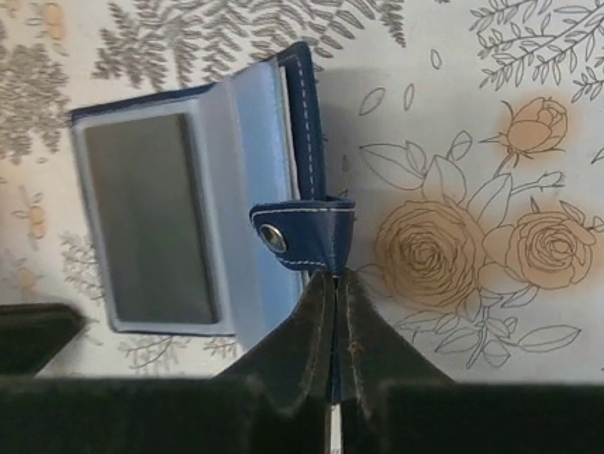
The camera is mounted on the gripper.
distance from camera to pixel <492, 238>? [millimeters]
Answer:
182 millimeters.
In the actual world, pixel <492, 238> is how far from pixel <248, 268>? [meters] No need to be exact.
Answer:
0.08 meters.
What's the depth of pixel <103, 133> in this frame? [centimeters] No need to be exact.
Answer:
22 centimeters.
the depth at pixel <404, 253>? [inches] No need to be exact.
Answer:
8 inches.
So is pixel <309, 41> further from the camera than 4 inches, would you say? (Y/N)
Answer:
Y.
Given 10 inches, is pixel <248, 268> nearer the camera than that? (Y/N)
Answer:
Y.
